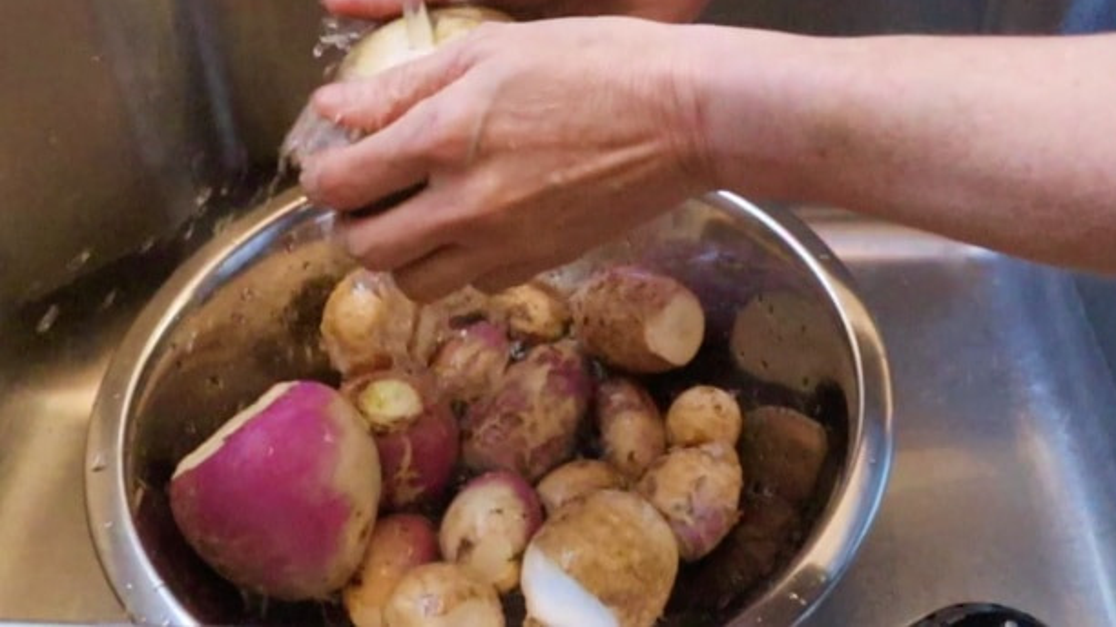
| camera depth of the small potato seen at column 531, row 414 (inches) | 33 |
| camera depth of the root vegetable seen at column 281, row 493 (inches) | 30 |
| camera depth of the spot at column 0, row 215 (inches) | 34 |
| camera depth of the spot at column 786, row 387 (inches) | 34 |
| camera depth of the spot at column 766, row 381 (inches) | 34 |
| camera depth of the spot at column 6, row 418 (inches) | 35 |
